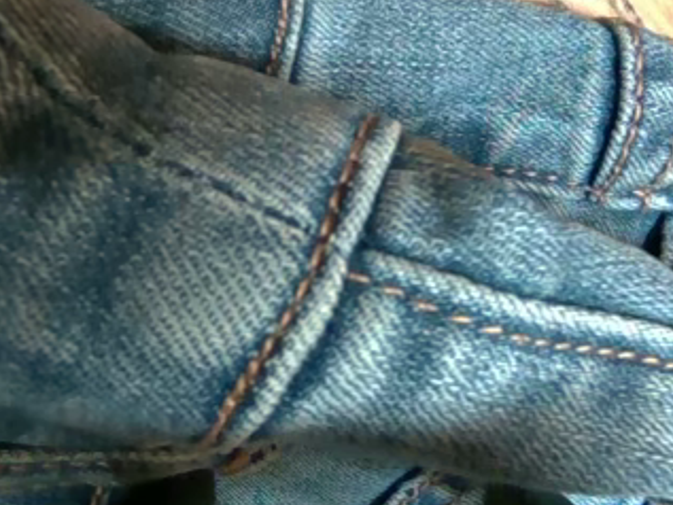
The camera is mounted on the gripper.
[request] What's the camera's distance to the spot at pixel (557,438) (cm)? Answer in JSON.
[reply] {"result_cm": 8.7}
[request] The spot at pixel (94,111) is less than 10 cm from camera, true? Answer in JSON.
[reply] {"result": true}
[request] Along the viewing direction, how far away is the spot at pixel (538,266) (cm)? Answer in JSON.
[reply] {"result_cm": 8.5}
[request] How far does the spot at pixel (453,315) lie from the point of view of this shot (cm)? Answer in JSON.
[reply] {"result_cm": 8.1}
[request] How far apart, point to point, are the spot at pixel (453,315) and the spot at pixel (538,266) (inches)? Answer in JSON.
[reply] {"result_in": 0.5}
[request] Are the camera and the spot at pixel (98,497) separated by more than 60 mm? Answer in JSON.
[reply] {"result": true}
